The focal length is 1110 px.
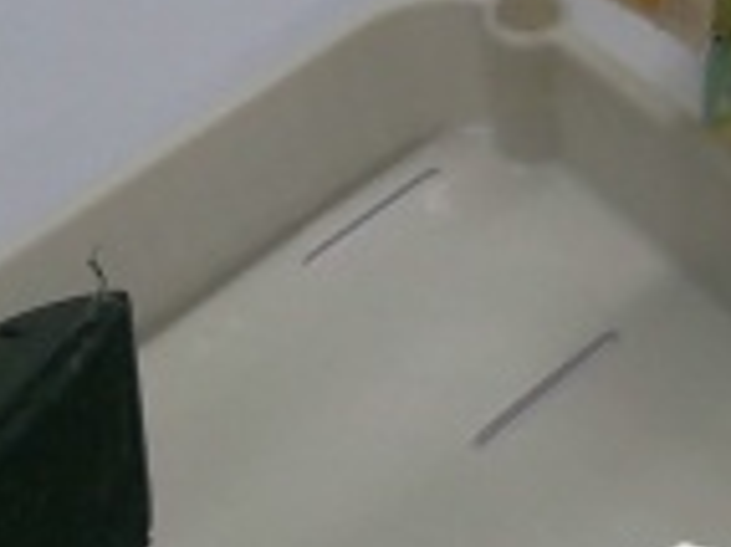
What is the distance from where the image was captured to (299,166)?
22.8 centimetres

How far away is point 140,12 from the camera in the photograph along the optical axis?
0.934 ft

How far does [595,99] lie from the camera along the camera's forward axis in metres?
0.205

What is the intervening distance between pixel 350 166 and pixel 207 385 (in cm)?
5.5

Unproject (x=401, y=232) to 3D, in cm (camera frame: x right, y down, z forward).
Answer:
(0.8, -0.8, 23.1)

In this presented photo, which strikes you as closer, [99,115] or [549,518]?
[549,518]

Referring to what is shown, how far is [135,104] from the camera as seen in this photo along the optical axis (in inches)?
10.53

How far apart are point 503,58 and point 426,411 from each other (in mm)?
69

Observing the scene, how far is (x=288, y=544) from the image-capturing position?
19.9cm

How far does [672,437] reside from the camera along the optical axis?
196 millimetres

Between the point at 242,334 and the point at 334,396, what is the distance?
0.024 metres

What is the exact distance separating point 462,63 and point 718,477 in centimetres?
9.7

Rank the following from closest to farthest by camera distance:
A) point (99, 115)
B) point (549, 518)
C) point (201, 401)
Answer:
1. point (549, 518)
2. point (201, 401)
3. point (99, 115)

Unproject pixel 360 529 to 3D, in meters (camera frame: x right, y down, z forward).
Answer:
(0.000, 0.046, 0.198)

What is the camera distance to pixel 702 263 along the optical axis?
0.675 ft

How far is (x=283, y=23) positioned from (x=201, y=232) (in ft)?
0.244

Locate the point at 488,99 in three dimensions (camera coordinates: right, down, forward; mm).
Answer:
(26, -36, 231)

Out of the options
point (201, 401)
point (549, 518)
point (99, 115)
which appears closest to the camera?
point (549, 518)

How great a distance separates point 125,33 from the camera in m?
0.282

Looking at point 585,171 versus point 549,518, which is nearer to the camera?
point 549,518

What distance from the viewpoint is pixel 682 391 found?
20.0 cm
